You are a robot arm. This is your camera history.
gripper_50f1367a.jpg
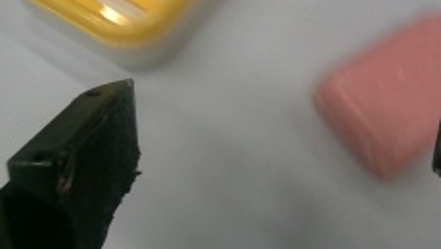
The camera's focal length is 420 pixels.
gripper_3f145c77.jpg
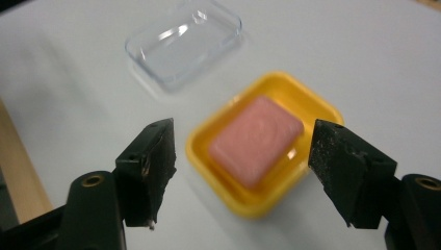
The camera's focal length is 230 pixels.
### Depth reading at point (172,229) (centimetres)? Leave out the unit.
20.4

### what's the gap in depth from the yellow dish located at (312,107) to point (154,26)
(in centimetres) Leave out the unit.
11.3

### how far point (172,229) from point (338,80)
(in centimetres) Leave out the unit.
24.2

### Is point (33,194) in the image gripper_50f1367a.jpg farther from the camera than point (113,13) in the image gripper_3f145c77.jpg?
No

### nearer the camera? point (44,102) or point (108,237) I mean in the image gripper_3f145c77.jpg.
point (108,237)

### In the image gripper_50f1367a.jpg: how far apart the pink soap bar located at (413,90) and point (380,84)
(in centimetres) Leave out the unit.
1.4

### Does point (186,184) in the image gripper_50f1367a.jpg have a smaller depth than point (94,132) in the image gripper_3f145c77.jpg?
Yes

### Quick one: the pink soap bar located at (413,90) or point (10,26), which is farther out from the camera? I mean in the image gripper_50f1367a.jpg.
point (10,26)

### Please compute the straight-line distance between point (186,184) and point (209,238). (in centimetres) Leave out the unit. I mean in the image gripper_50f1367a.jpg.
2.6

